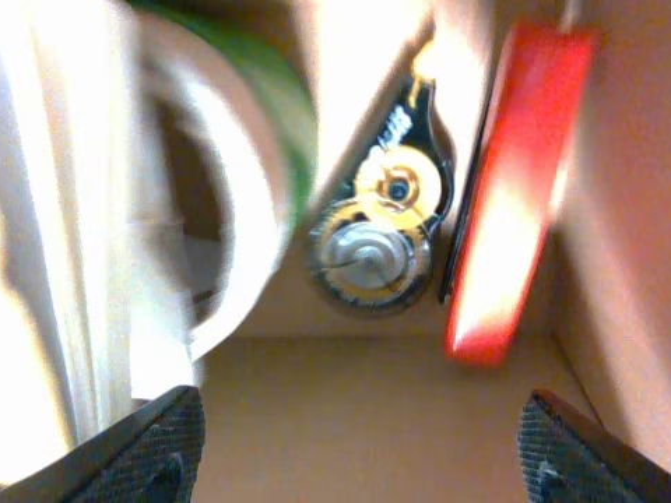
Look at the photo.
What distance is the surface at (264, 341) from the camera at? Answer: The surface at (264, 341) lies at roughly 0.20 metres from the camera.
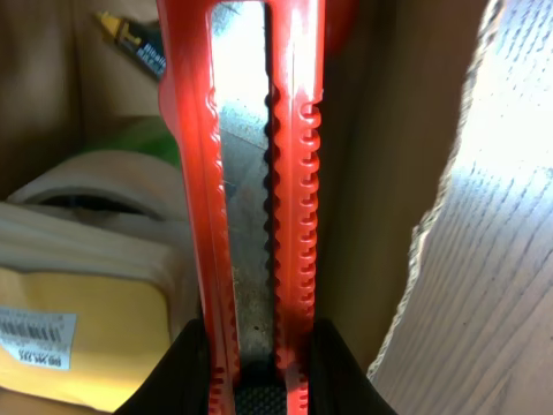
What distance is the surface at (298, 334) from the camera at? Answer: The surface at (298, 334) lies at roughly 0.08 metres from the camera.
